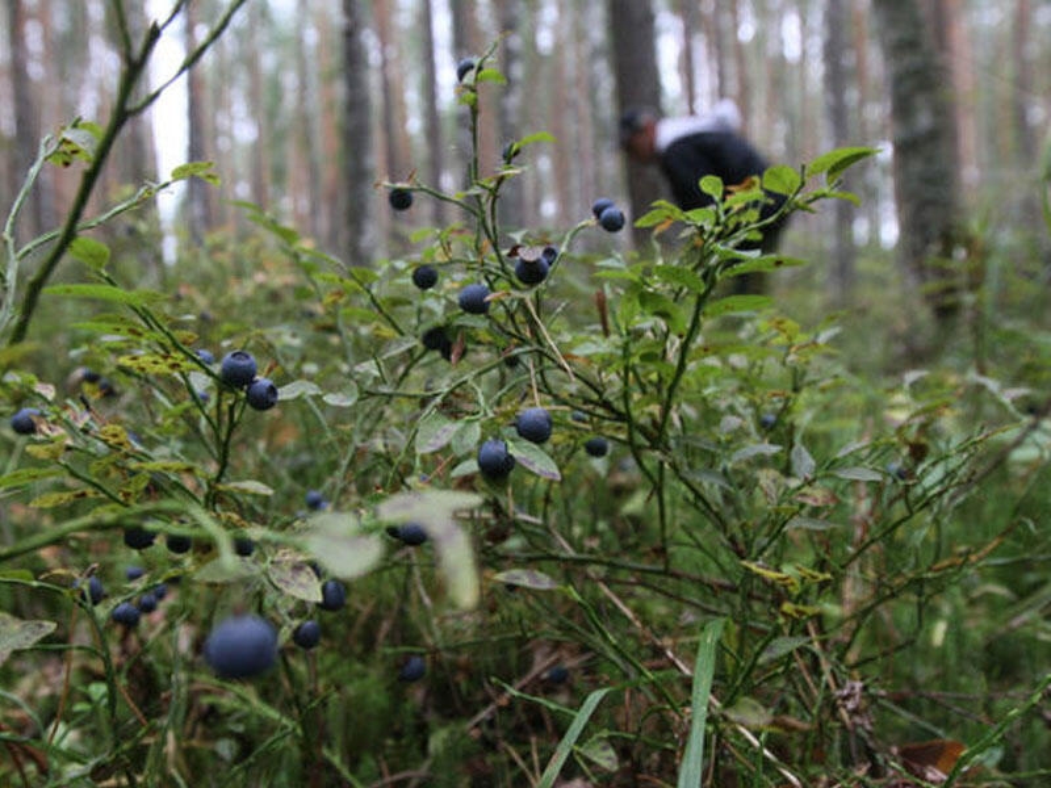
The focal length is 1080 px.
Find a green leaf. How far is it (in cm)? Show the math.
Position in the image: (105, 293)
Endpoints: (44, 289), (166, 297)
Size in pixels = sqrt((166 - 44)^2 + (297 - 289)^2) = 122 px
True size ≈ 1.9 cm
Depth = focal length * true size / size in pixels = 1080 * 1.9 / 122 = 16.8 cm
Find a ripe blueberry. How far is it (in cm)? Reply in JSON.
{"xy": [242, 646], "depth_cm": 11.8}
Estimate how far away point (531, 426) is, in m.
0.172
